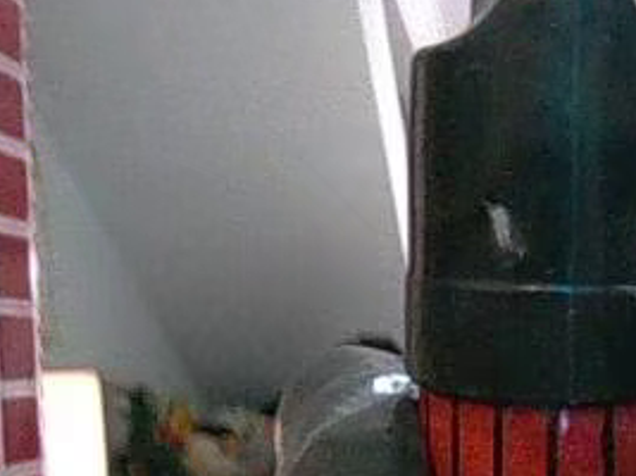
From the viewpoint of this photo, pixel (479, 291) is 2.8 inches away.
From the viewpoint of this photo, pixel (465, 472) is 2.9 inches away.
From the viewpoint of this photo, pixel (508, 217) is 2.8 inches away.
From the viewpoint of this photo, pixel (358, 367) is 3.5 inches away.
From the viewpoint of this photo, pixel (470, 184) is 2.8 inches away.
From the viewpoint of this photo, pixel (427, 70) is 3.0 inches away.
